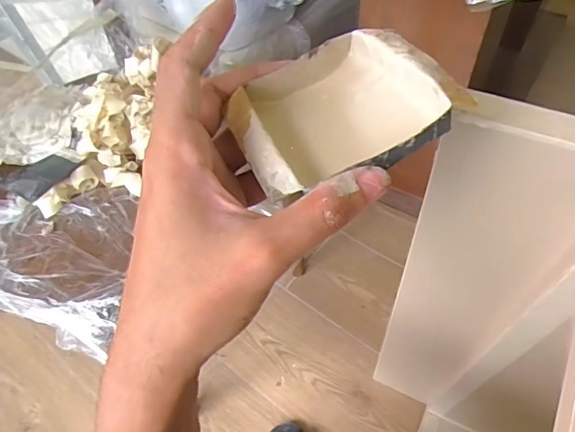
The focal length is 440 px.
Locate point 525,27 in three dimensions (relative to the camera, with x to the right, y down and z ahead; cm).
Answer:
(74.1, -58.8, 138.1)

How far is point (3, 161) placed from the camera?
67.2 cm

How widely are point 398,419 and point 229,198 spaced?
0.75 m

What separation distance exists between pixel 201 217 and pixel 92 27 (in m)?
0.67

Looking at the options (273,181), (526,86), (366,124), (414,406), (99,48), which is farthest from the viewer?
(526,86)

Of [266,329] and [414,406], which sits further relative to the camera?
[266,329]

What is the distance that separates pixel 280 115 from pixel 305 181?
5.2cm

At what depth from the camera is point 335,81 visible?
245 millimetres

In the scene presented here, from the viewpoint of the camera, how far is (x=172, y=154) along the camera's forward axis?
18.3 centimetres

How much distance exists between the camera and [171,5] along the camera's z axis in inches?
32.33

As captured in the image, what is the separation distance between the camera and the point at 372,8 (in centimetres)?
79.3

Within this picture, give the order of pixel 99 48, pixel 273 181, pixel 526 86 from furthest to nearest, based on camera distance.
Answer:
1. pixel 526 86
2. pixel 99 48
3. pixel 273 181

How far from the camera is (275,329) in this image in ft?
3.01

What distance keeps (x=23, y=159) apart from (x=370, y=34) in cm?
60.4

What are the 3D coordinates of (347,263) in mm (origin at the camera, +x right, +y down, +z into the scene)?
(138, 107, 1010)

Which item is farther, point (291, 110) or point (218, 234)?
point (291, 110)

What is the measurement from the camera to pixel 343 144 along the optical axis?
0.22 metres

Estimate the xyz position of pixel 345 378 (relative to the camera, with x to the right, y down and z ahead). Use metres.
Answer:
(0.113, 0.314, 0.859)

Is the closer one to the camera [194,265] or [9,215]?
[194,265]

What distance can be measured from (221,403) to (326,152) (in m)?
0.75

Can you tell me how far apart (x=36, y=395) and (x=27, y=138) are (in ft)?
1.75

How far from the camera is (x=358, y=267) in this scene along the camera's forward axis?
1002 millimetres

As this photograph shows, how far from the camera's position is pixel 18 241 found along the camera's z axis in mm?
571
